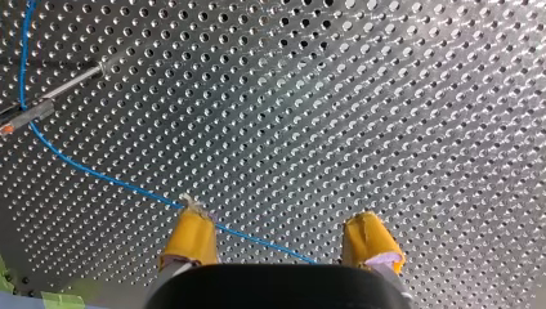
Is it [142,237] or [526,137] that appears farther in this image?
[142,237]

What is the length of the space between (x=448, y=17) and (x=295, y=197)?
0.244 metres

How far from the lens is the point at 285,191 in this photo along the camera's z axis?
0.460m

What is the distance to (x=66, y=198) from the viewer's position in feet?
1.675

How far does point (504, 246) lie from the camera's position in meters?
0.458

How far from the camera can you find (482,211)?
0.438 metres

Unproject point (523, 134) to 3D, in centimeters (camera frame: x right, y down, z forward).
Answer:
(24.9, -3.1, 39.0)

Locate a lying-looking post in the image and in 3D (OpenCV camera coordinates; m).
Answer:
(67, 83), at (-0.194, -0.077, 0.365)

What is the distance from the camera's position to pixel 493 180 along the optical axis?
418 millimetres

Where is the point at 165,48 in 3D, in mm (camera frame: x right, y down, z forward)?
(-111, -119, 396)

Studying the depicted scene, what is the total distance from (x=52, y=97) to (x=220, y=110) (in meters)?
0.158

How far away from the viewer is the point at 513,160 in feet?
1.325

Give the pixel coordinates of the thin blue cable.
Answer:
(97,175)

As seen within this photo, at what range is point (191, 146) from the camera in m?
0.448

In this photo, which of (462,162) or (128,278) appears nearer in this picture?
(462,162)

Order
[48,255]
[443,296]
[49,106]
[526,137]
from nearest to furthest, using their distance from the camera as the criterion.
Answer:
[49,106]
[526,137]
[443,296]
[48,255]

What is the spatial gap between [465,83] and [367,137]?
4.13 inches

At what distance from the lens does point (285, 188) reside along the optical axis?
18.12 inches

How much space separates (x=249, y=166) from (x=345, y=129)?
119 millimetres
